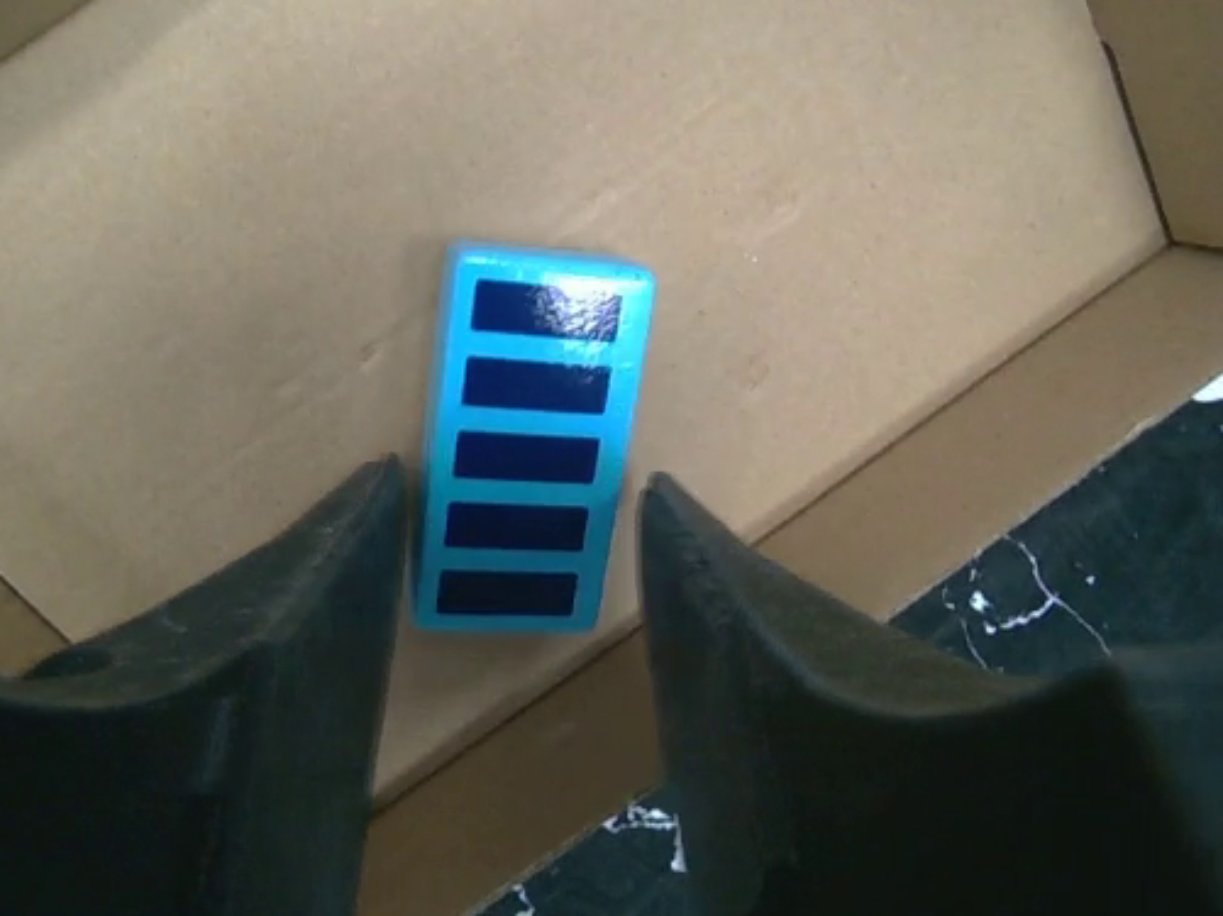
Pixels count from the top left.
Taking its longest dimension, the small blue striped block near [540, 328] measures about 6 cm.
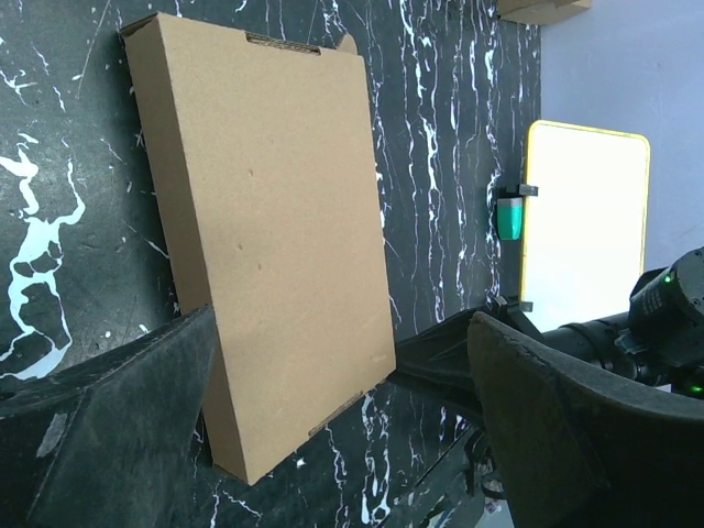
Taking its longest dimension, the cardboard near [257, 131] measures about 20 cm.
